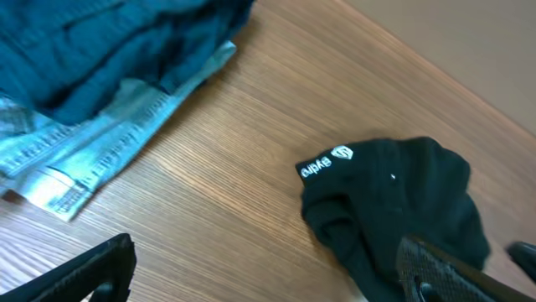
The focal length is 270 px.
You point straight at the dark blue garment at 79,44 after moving 0.145 metres left and 0.055 metres up.
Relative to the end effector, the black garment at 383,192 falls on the right.
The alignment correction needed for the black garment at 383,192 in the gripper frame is 0.143 metres right and 0.121 metres down.
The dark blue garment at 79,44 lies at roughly 0.207 metres from the camera.
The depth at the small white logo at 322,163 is 0.334 metres.
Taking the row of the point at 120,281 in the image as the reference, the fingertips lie above it.
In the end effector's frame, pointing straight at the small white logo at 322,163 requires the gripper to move down.
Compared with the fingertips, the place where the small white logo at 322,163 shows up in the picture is higher.
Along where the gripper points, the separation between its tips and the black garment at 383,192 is 0.209 metres.
